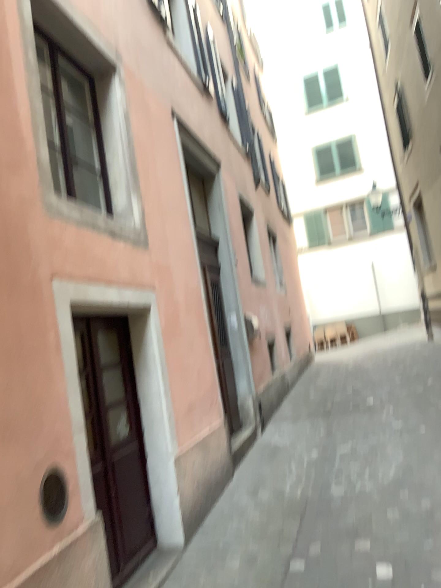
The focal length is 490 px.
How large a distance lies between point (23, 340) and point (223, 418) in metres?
3.09

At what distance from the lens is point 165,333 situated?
12.1 feet

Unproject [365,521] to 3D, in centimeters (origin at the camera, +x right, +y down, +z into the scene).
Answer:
(99, 158, 340)

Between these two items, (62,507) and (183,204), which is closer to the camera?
(62,507)

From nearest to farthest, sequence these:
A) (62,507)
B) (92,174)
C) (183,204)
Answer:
(62,507), (92,174), (183,204)

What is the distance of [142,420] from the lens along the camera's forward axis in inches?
135

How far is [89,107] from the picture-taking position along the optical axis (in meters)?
3.84

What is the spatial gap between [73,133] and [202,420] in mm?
2528

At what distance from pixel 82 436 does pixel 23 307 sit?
0.71 meters

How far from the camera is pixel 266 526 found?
3.54m

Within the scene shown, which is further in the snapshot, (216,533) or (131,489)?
(216,533)

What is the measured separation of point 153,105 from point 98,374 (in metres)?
2.57

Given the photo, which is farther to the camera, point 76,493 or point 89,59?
point 89,59

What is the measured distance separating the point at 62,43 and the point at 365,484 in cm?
397

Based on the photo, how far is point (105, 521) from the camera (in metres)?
2.87

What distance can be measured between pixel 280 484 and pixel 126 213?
2655 mm

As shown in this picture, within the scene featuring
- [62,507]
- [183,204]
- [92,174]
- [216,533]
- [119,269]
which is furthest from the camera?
[183,204]

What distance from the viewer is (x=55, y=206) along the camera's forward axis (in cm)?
252

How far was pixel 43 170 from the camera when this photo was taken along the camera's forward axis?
2.47 m

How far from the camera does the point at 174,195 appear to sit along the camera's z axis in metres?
4.48

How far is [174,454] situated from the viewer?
3406 millimetres

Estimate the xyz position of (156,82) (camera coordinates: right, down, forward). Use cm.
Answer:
(-64, -205, 482)

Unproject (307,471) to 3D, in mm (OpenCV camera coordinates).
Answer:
(799, 1650, 4555)
